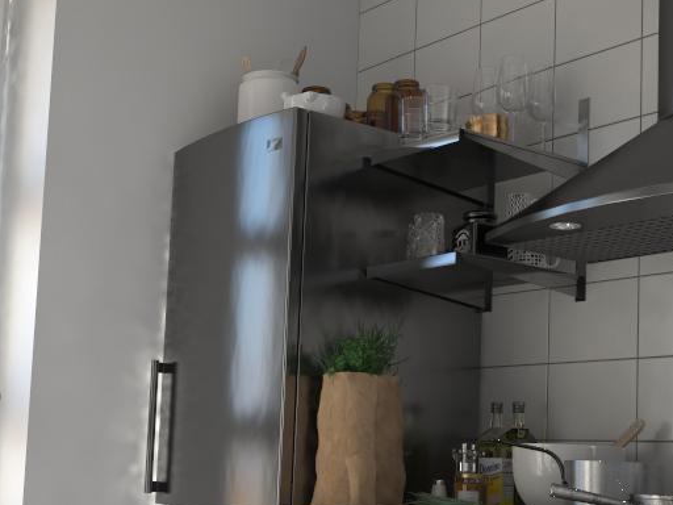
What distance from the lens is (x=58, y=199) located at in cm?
305

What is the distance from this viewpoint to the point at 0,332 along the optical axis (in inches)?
123

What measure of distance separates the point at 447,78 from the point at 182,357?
1119mm

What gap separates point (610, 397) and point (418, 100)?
33.8 inches

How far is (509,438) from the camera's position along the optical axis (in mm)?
2852

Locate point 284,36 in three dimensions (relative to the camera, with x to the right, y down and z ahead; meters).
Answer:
(-0.16, -0.65, 3.60)

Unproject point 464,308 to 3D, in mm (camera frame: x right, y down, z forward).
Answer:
(339, 150, 3124)

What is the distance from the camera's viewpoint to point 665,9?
8.51 feet

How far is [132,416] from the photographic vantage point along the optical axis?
3.10m

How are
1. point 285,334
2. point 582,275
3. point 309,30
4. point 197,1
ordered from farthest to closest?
1. point 309,30
2. point 197,1
3. point 582,275
4. point 285,334

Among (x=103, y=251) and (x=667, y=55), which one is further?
(x=103, y=251)

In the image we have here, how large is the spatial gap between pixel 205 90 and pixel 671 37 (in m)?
1.36

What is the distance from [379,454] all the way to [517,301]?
639mm

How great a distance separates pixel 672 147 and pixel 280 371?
100 cm

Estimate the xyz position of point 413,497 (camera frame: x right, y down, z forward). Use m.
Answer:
(0.20, 0.62, 2.93)

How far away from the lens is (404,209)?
3.03 meters

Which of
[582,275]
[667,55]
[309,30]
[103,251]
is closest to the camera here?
[667,55]

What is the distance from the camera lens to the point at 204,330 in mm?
2984

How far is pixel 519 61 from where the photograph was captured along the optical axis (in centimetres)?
295

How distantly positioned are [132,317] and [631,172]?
4.68 ft

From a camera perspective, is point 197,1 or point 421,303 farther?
point 197,1

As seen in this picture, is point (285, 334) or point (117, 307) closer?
point (285, 334)

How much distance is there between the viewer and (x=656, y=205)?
7.54 ft
